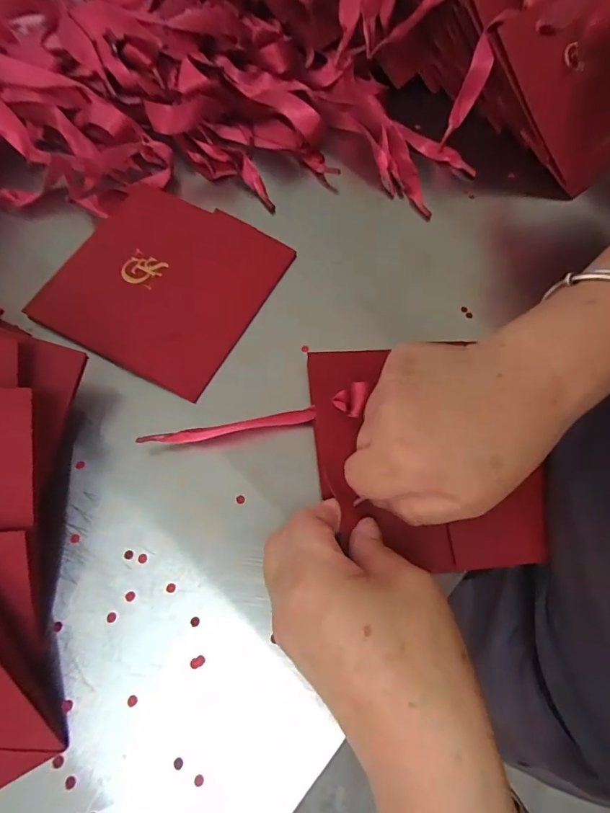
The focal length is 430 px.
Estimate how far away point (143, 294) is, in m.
0.305
